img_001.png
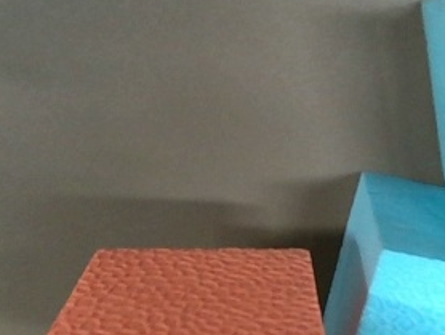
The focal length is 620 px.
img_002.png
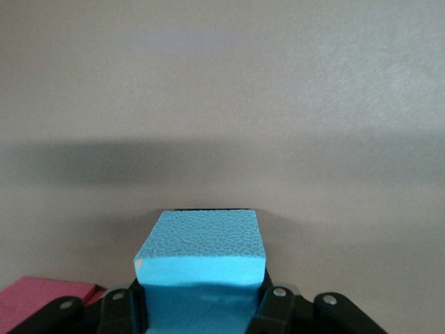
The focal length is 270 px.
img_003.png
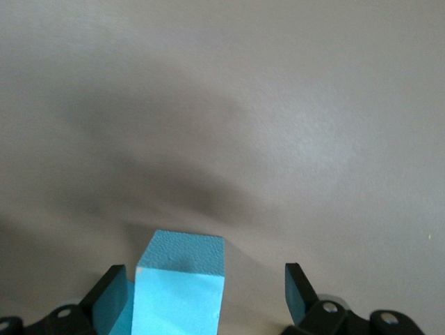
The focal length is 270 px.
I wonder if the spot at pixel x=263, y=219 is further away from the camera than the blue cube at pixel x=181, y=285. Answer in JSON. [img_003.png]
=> {"value": true}
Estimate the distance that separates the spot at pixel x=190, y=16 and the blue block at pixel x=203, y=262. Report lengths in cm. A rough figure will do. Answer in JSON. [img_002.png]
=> {"value_cm": 14}
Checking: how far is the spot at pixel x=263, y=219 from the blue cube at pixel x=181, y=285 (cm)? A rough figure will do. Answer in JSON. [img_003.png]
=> {"value_cm": 9}
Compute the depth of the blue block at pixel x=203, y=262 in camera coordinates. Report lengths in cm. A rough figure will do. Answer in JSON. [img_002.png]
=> {"value_cm": 12}
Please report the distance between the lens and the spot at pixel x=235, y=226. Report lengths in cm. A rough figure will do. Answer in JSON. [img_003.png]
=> {"value_cm": 23}
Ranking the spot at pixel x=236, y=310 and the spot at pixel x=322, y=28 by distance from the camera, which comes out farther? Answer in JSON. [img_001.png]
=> {"value": "spot at pixel x=322, y=28"}
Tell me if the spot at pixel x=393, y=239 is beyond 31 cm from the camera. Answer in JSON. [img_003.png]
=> {"value": false}
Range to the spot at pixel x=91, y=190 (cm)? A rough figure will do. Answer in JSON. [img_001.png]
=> {"value_cm": 22}
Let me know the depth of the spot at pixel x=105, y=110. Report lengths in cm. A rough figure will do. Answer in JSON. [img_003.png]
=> {"value_cm": 21}
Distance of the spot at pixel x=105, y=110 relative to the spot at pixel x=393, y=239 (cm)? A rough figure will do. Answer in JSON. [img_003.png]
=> {"value_cm": 27}
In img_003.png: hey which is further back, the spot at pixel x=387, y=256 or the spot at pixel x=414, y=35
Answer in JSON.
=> {"value": "spot at pixel x=387, y=256"}
